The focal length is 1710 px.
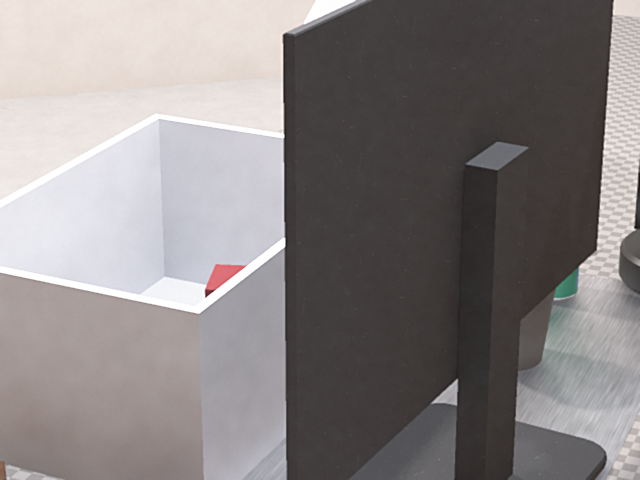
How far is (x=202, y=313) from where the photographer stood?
1236mm

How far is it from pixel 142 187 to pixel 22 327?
351 mm

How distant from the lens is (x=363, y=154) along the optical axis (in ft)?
3.478

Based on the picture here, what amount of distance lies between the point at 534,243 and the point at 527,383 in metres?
0.189

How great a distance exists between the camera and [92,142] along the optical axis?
4115 mm

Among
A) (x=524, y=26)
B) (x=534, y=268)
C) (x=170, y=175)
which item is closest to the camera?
(x=524, y=26)

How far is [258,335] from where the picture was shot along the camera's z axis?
132.9 centimetres

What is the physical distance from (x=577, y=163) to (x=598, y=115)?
52 mm

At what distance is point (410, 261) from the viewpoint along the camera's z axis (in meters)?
1.153

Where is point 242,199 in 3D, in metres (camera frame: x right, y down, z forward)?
(-0.074, -0.039, 1.632)

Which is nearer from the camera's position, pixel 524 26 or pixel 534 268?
pixel 524 26

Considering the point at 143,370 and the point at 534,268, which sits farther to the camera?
the point at 534,268

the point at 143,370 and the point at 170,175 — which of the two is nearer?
the point at 143,370

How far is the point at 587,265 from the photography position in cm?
174.0

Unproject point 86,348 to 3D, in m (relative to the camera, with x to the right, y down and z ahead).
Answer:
(-0.176, 0.082, 1.289)

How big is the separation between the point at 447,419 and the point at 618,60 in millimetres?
1124

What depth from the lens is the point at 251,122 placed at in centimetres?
425.5

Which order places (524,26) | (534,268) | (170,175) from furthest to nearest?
(170,175) > (534,268) > (524,26)

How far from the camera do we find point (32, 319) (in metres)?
1.302

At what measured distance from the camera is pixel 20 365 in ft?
4.343

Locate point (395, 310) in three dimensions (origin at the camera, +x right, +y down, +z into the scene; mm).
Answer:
(51, 47, 1147)

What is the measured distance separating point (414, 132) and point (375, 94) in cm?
6.9

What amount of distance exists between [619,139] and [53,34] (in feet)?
8.406
